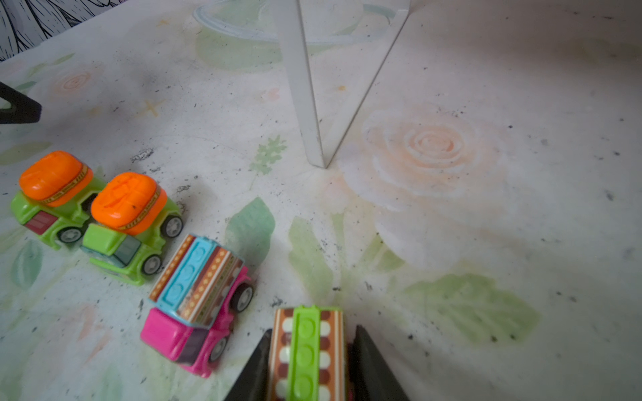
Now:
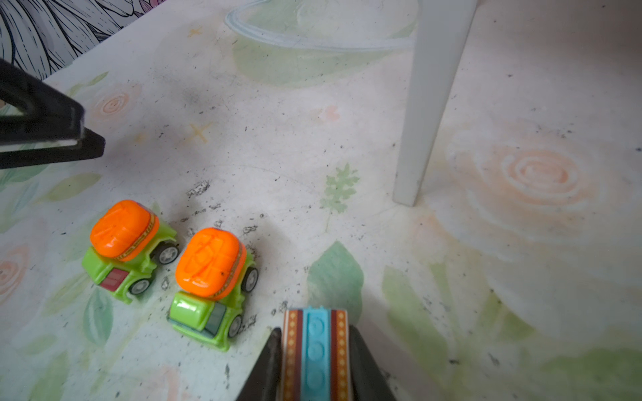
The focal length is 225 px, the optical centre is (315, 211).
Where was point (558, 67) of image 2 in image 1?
[463, 63]
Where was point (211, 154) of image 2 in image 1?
[159, 126]
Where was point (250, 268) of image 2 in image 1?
[171, 215]
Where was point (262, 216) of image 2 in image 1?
[196, 177]
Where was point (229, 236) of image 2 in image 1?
[147, 179]
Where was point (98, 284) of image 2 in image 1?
[24, 225]
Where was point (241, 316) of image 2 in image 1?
[160, 257]
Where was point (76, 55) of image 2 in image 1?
[46, 38]
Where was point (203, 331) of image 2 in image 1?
[111, 257]
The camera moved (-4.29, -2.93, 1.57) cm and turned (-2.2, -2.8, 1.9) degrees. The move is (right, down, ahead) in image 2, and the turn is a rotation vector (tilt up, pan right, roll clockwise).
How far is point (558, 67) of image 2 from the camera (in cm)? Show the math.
Same point in image 1: (463, 63)
Lens distortion: small, but non-square pixels can throw off triangulation
Estimated depth: about 15.5 cm
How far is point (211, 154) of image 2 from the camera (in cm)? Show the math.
Same point in image 1: (159, 126)
Lens distortion: small
Without the rotation = (159, 126) rotated by (2.2, 2.8, -1.9) degrees = (170, 124)
Parallax in x = 170 - 211 = -41 px
Pixels from centre = 170 - 315 = -145 px
Depth = (focal length * move right - pixels from centre * move ahead) / parallax = (225 * (-4.29) - (-145) * 1.57) / (-41) = (-965.25 - (-227.65)) / (-41) = -737.6 / (-41) = 18.0 cm
